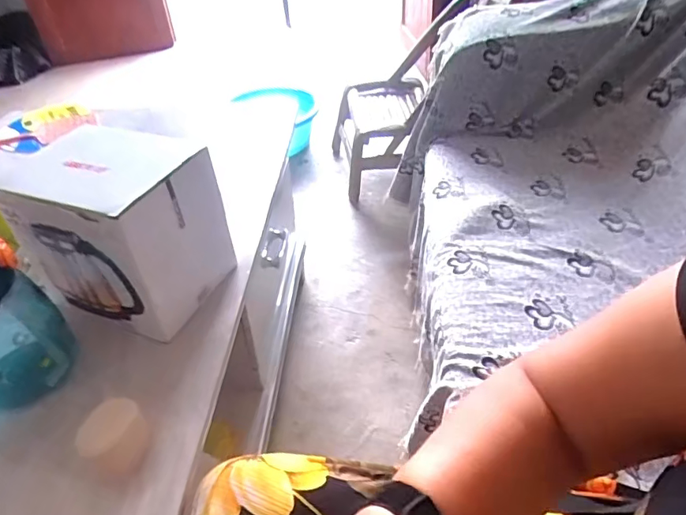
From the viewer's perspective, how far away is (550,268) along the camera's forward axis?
82.4cm

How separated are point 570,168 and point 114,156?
891mm

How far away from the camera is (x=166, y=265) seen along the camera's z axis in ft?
1.978

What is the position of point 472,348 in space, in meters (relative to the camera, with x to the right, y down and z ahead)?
(0.178, 0.126, 0.707)

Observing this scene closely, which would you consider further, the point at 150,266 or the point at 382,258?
the point at 382,258

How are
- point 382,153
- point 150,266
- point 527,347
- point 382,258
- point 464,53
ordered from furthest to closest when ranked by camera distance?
point 382,153 > point 382,258 > point 464,53 > point 527,347 > point 150,266

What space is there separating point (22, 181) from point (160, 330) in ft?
0.772

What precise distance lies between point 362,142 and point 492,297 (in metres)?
0.914

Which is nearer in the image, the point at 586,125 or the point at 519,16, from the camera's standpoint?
the point at 519,16

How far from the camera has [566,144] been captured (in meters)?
1.208

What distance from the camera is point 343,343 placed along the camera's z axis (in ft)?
4.060

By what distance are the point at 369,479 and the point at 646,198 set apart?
0.746 metres

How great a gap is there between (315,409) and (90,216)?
715mm

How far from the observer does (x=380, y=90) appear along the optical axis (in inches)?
70.49

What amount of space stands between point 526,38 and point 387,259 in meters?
0.659

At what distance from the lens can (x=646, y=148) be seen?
38.47 inches

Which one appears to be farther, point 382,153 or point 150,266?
point 382,153

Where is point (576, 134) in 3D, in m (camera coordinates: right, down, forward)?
(0.546, -0.287, 1.205)

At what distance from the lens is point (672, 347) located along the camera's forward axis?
0.862 feet

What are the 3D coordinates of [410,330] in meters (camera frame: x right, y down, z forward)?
(0.164, 0.177, 1.238)

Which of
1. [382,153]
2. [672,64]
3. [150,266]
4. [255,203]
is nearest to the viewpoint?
[150,266]

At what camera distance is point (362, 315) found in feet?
4.266

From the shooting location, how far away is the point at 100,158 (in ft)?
1.952
